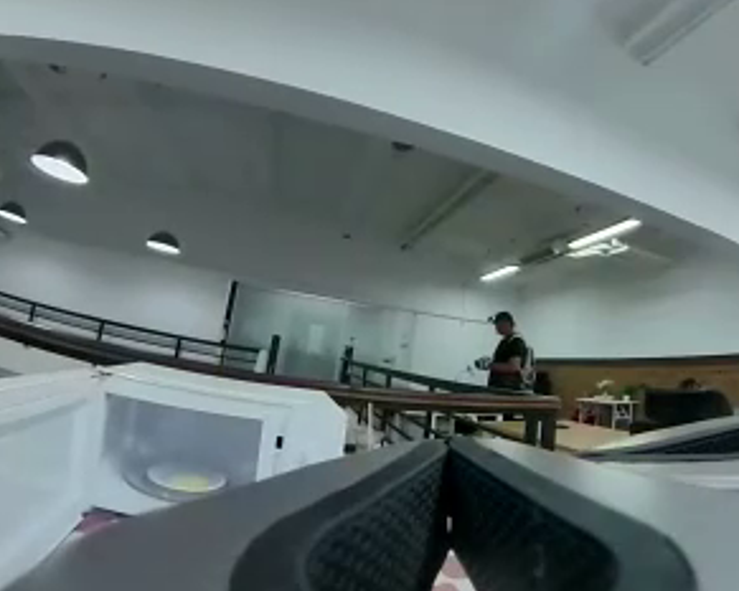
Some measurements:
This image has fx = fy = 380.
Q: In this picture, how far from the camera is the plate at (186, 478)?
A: Approximately 0.72 metres
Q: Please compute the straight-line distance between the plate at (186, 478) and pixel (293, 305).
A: Approximately 5.20 metres
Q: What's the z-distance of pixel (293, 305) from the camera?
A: Approximately 5.86 metres
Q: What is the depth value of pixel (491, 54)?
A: Approximately 1.82 metres
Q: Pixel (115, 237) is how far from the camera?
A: Approximately 5.22 metres
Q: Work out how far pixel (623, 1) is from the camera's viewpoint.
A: Approximately 1.82 metres
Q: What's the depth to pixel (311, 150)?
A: Approximately 4.13 metres
